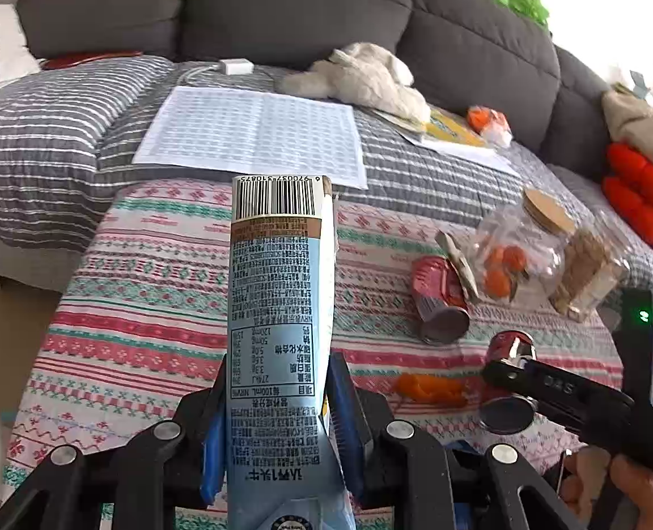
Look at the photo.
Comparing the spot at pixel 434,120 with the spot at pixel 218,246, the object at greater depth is the spot at pixel 434,120.
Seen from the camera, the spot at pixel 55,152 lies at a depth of thirty-five centimetres.
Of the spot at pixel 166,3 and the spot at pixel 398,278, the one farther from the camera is the spot at pixel 166,3.
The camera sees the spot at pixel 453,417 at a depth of twenty-seven centimetres.
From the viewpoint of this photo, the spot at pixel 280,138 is forty-four centimetres away.
